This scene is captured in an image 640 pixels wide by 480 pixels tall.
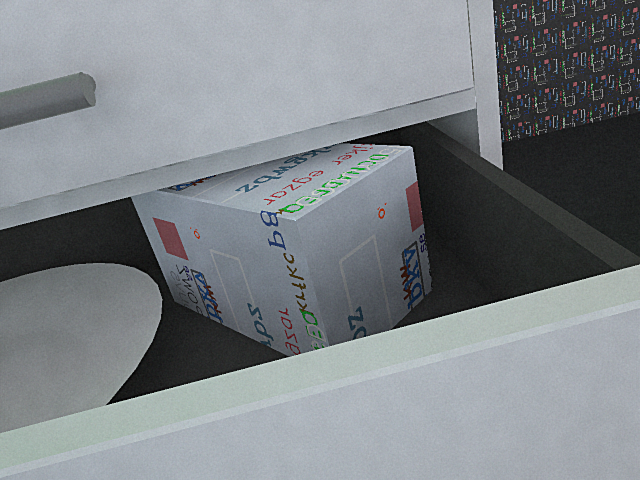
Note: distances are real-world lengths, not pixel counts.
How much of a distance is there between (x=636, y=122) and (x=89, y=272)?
11.521ft

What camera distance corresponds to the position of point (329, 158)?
0.702 ft

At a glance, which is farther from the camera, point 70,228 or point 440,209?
point 70,228

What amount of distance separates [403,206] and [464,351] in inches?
4.79

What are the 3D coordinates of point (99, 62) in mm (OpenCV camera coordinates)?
(-81, -66, 184)

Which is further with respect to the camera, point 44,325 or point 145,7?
point 44,325

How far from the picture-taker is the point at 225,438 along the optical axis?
3.61 inches

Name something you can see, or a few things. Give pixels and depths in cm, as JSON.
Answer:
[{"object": "box", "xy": [297, 245], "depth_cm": 17.1}]

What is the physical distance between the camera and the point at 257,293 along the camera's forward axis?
20.7cm

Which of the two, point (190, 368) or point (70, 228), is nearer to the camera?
point (190, 368)

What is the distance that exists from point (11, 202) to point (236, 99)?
100 mm

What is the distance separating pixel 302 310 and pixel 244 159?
7.4 centimetres

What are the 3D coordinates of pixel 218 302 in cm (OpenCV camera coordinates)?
(-4.9, 3.0, 23.9)

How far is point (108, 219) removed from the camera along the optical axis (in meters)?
0.308

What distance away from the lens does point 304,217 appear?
167 mm

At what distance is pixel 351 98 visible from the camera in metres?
0.201

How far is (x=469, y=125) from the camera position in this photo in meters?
0.235

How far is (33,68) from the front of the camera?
182 millimetres
